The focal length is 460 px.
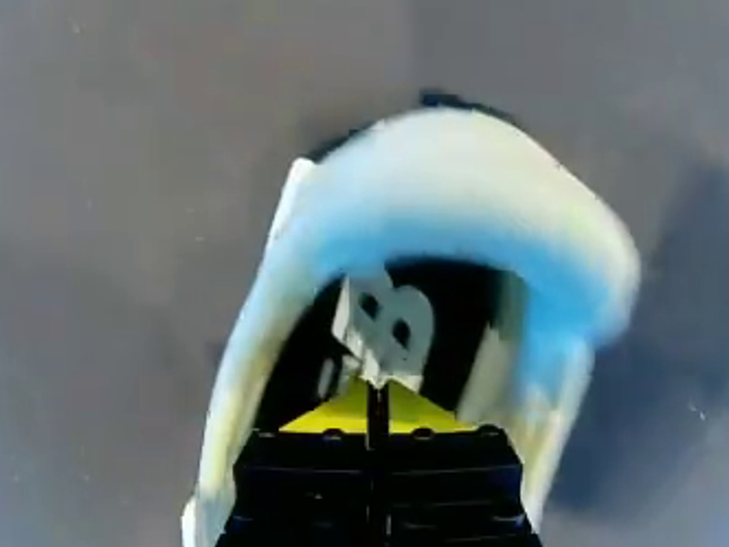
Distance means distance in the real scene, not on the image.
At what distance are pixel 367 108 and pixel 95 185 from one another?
112mm

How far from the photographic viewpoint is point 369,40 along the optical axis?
0.512ft

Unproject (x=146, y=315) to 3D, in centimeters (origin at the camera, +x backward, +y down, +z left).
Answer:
(-16.8, 1.8, 8.6)

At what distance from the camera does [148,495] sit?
180 mm

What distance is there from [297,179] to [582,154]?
111 mm

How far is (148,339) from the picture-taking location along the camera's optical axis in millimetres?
169

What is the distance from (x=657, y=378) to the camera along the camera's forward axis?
181mm

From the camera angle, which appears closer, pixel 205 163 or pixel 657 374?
pixel 205 163

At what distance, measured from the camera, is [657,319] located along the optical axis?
177 millimetres

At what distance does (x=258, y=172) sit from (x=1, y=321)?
0.477 feet

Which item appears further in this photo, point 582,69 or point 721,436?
point 721,436

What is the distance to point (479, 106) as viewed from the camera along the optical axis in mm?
161

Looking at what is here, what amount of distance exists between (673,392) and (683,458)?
48mm

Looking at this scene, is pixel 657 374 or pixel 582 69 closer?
pixel 582 69

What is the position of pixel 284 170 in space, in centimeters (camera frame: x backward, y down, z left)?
(-16.2, -3.7, 2.9)

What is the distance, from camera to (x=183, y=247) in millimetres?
165

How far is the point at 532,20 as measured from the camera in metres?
0.16

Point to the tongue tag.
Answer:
[376, 315]
